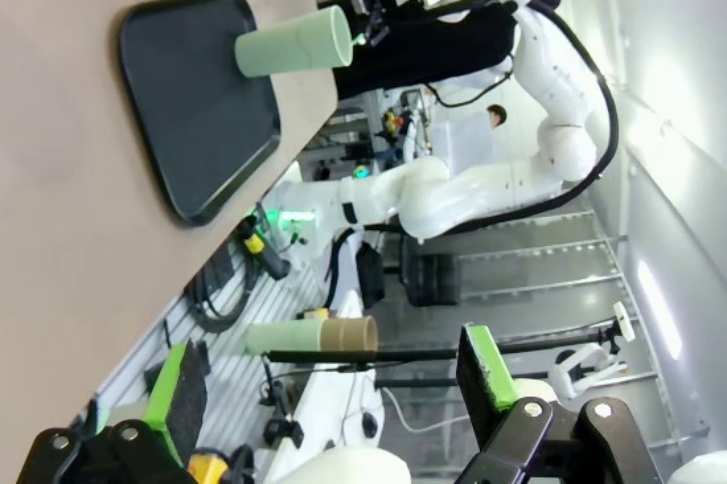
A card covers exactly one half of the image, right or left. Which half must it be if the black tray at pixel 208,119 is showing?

right

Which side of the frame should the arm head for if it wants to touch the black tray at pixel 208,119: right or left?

left

